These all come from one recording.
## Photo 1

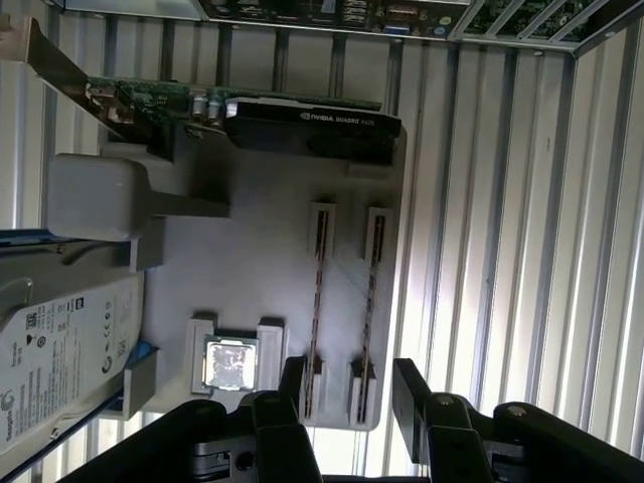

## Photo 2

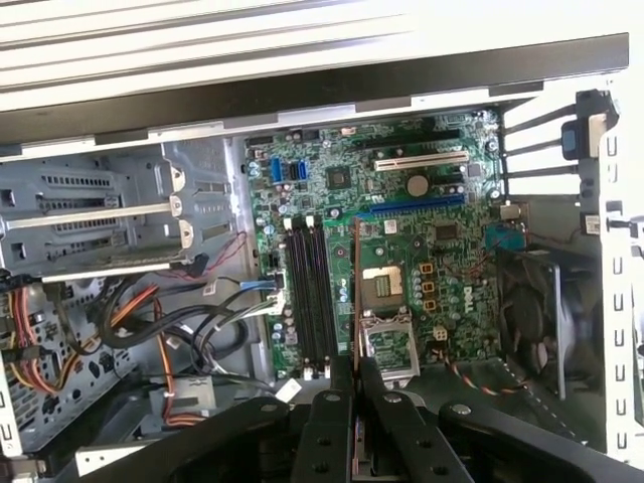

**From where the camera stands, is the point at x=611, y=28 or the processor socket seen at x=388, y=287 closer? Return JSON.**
{"estimate": "point at x=611, y=28"}

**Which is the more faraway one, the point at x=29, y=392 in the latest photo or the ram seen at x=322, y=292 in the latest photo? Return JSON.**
{"estimate": "ram seen at x=322, y=292 in the latest photo"}

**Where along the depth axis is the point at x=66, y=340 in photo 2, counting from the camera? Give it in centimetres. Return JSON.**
{"estimate_cm": 32.1}

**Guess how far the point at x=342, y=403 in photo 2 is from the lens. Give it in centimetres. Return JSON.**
{"estimate_cm": 11.1}

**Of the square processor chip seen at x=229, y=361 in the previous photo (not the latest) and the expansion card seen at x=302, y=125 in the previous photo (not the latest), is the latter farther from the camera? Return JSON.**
{"estimate": false}

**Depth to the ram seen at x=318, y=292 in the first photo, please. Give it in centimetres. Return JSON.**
{"estimate_cm": 27.1}

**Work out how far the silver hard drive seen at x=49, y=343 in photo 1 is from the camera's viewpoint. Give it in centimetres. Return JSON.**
{"estimate_cm": 18.6}

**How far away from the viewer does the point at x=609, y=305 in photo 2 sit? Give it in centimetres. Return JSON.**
{"estimate_cm": 23.3}

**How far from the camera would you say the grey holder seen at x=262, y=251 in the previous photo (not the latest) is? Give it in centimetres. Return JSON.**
{"estimate_cm": 27.3}

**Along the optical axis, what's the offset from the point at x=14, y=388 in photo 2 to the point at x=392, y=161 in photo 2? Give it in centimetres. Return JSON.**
{"estimate_cm": 10.8}

